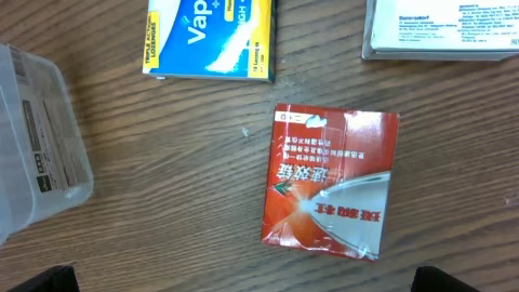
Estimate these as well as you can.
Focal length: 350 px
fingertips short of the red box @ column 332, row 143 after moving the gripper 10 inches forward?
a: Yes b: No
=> b
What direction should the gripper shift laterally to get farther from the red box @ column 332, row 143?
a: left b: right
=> a
